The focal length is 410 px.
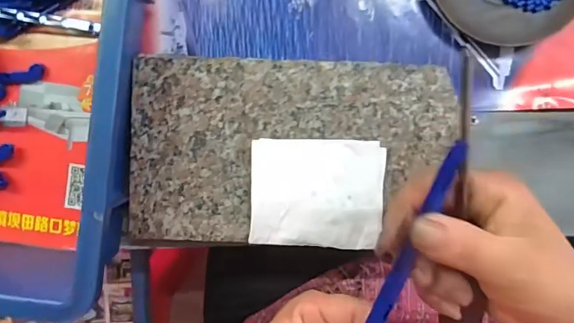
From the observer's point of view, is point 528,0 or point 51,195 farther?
point 51,195

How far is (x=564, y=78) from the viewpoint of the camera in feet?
1.000

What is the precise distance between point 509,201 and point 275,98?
6.35 inches

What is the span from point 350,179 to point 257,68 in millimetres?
104

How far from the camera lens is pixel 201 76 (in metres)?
0.290

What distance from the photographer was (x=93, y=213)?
9.72 inches

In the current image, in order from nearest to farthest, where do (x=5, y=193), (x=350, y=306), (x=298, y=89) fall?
(x=350, y=306), (x=298, y=89), (x=5, y=193)

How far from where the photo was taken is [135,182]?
0.982ft

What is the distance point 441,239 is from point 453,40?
184 mm

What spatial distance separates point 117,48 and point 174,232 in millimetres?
136

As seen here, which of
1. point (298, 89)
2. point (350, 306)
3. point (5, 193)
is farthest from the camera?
point (5, 193)

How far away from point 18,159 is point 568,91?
0.425 meters

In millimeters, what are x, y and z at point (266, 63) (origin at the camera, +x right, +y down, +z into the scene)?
(-15, -71, 287)

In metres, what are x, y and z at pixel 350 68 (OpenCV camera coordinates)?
(0.046, -0.067, 0.287)

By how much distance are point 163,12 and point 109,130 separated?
116 millimetres

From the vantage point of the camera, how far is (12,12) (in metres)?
0.292

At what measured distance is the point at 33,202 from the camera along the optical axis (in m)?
0.327

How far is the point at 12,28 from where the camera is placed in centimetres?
30.1

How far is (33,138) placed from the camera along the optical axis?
0.317 metres

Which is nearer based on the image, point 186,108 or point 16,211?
point 186,108

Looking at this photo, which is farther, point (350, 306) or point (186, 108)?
point (186, 108)

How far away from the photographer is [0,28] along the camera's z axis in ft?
0.971

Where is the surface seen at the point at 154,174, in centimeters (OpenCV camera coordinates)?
(-9.7, 0.9, 29.8)
